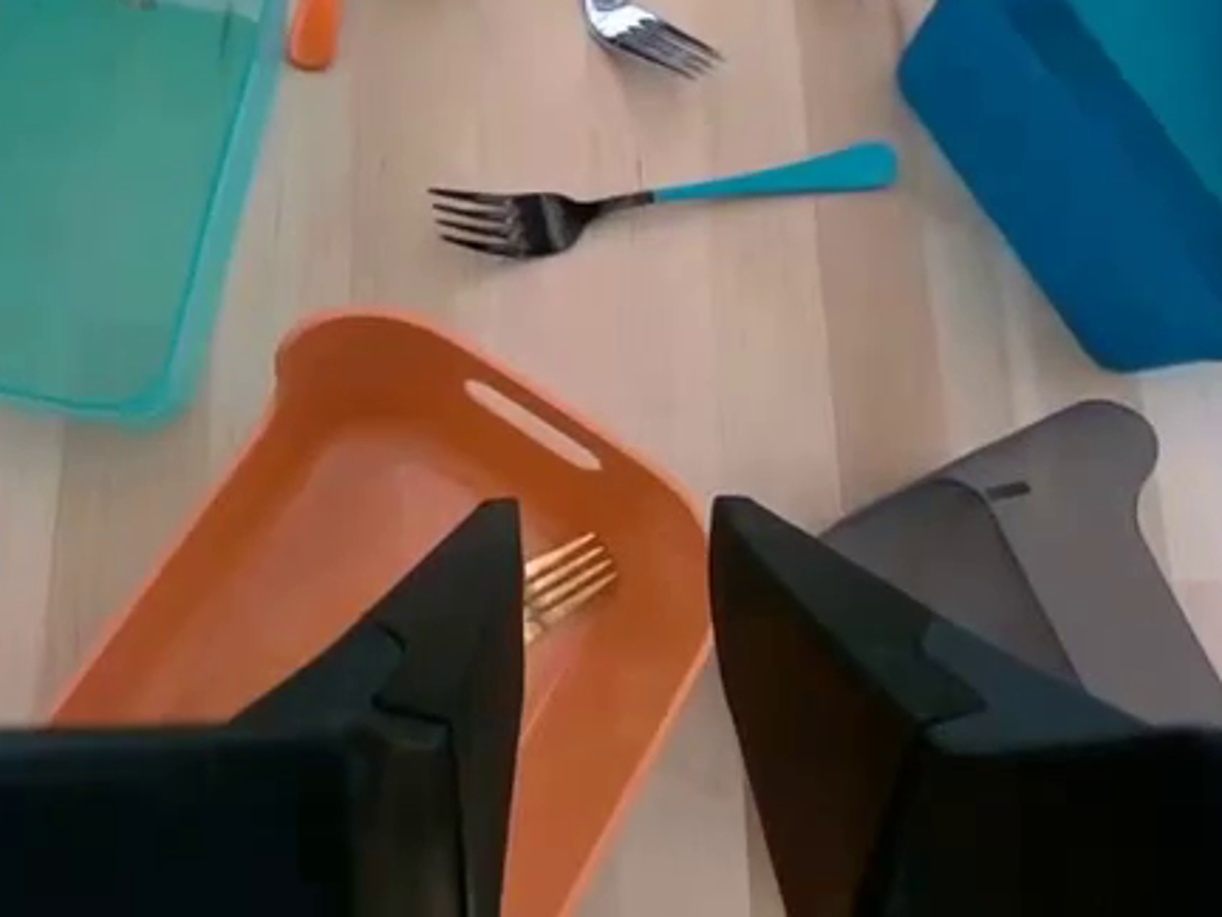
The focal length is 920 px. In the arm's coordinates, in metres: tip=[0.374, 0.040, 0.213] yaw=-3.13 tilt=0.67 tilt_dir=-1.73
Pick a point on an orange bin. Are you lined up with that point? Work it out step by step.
Orange bin: pixel (405, 434)
Where the gripper would land, going straight down: (464, 647)
Error right in the image: about -0.023 m
Error up in the image: about 0.071 m
Image right, in the arm's axes = (cos(yaw), sin(yaw)) = (cos(-3.13), sin(-3.13)) = (-1.000, -0.012)
Image up, in the arm's axes = (-sin(yaw), cos(yaw)) = (0.012, -1.000)
Move = error right * image right + error up * image up = -0.023 * (-1.000, -0.012) + 0.071 * (0.012, -1.000) = (0.024, -0.071) m
New position = tip + move = (0.374, 0.040) + (0.024, -0.071) = (0.398, -0.031) m
Length of the move = sqrt(0.024^2 + (-0.071)^2) = 0.075 m
Lined up (within 0.02 m)? 0.075 >= 0.02, so no
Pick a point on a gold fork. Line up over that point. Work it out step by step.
Gold fork: pixel (569, 573)
Where the gripper would land, going straight down: (464, 647)
Error right in the image: about 0.034 m
Error up in the image: about 0.025 m
Image right, in the arm's axes = (cos(yaw), sin(yaw)) = (cos(-3.13), sin(-3.13)) = (-1.000, -0.012)
Image up, in the arm's axes = (-sin(yaw), cos(yaw)) = (0.012, -1.000)
Move = error right * image right + error up * image up = 0.034 * (-1.000, -0.012) + 0.025 * (0.012, -1.000) = (-0.034, -0.025) m
New position = tip + move = (0.374, 0.040) + (-0.034, -0.025) = (0.340, 0.015) m
Length of the move = sqrt((-0.034)^2 + (-0.025)^2) = 0.042 m
Already lined up (within 0.02 m)? 0.042 >= 0.02, so no
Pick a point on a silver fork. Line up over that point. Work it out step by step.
Silver fork: pixel (632, 29)
Where the gripper would land, going straight down: (464, 647)
Error right in the image: about 0.062 m
Error up in the image: about 0.247 m
Image right, in the arm's axes = (cos(yaw), sin(yaw)) = (cos(-3.13), sin(-3.13)) = (-1.000, -0.012)
Image up, in the arm's axes = (-sin(yaw), cos(yaw)) = (0.012, -1.000)
Move = error right * image right + error up * image up = 0.062 * (-1.000, -0.012) + 0.247 * (0.012, -1.000) = (-0.059, -0.248) m
New position = tip + move = (0.374, 0.040) + (-0.059, -0.248) = (0.315, -0.208) m
Length of the move = sqrt((-0.059)^2 + (-0.248)^2) = 0.255 m
Already lined up (within 0.02 m)? 0.255 >= 0.02, so no
